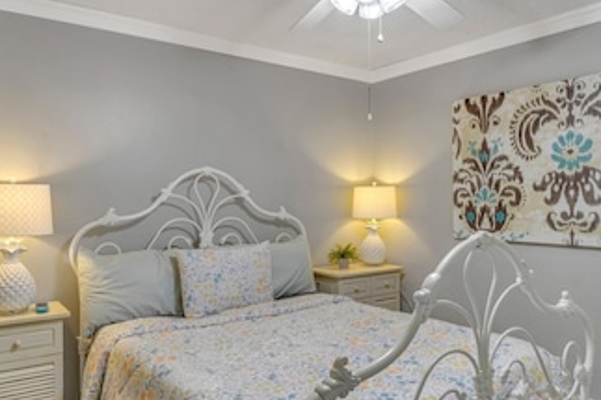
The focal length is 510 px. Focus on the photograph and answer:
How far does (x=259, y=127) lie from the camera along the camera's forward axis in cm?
396

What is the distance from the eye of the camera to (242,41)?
3.78 metres

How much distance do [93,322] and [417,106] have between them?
9.36 ft

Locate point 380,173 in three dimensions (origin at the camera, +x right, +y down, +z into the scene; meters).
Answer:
(0.73, -0.23, 4.52)

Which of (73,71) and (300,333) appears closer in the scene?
(300,333)

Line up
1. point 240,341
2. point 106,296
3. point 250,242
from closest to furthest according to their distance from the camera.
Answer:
point 240,341 → point 106,296 → point 250,242

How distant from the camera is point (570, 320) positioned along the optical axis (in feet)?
10.2

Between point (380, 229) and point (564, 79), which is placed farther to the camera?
point (380, 229)

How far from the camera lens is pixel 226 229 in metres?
3.73

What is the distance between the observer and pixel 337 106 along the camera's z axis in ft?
14.4

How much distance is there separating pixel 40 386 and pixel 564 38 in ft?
11.9

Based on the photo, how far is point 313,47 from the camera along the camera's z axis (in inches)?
154

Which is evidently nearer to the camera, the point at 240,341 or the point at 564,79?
the point at 240,341

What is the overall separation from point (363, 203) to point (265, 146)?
938 mm

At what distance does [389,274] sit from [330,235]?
0.61 metres

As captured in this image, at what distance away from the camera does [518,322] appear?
3423mm

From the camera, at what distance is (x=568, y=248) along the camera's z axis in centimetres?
312

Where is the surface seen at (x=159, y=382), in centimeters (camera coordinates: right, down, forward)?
(-55, 73, 204)

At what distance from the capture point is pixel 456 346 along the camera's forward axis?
2176 mm

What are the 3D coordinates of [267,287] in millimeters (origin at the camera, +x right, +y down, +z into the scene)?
(-206, 574, 3324)

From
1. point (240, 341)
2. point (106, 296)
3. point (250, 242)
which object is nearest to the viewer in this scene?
point (240, 341)

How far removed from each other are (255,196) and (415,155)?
1360 mm

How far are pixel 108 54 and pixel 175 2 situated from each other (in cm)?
60
